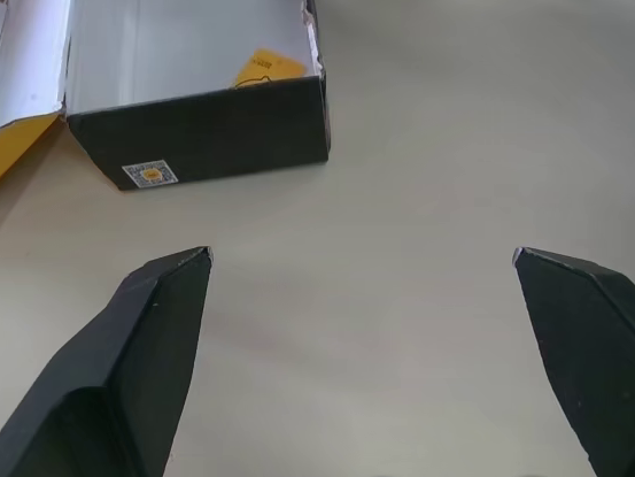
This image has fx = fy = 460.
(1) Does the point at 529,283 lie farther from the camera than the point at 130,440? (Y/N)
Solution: Y
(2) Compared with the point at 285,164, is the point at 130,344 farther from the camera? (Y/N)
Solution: N
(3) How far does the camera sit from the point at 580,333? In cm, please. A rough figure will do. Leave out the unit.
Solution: 8
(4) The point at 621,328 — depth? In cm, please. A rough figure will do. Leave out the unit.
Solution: 7
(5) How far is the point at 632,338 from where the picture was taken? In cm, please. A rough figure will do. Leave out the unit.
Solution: 7
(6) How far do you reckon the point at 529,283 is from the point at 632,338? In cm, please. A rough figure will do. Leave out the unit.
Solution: 3
